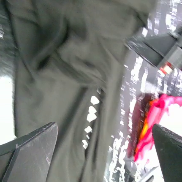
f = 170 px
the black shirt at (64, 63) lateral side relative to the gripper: left
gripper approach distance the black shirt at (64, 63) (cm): 10.8
